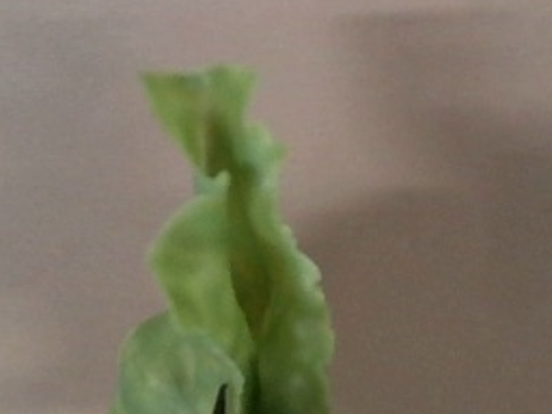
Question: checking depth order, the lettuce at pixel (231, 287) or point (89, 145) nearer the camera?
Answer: Of the lettuce at pixel (231, 287) and point (89, 145), the camera is closer to the lettuce at pixel (231, 287).

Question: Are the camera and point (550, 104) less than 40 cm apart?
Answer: Yes

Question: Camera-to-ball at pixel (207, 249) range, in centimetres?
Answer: I can't tell, because I don't see any ball.

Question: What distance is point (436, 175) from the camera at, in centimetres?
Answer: The z-distance from the camera to point (436, 175) is 22.2 cm.

